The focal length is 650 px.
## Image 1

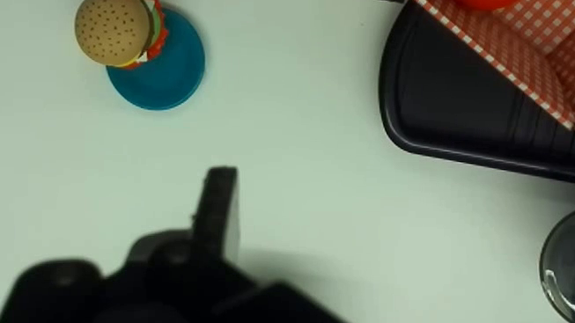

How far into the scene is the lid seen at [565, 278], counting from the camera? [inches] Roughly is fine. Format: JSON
{"result_in": 22}
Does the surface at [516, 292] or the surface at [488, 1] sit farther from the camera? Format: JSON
{"result": "surface at [516, 292]"}
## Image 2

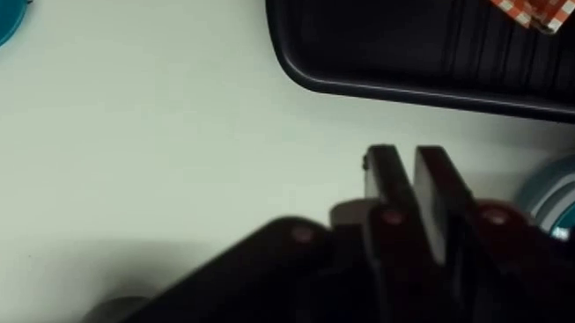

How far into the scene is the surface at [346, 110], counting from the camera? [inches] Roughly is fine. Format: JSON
{"result_in": 18}
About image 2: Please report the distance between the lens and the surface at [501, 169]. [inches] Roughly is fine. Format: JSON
{"result_in": 18}
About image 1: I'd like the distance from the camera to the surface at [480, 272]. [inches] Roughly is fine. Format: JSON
{"result_in": 25}
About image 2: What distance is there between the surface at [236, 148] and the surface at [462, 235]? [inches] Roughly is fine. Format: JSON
{"result_in": 14}
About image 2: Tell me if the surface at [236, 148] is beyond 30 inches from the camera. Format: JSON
{"result": false}
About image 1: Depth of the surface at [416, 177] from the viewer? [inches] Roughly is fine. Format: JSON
{"result_in": 25}
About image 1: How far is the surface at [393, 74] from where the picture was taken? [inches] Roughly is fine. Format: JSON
{"result_in": 23}
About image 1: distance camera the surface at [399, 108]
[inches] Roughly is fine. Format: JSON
{"result_in": 24}
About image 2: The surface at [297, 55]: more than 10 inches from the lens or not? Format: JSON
{"result": true}
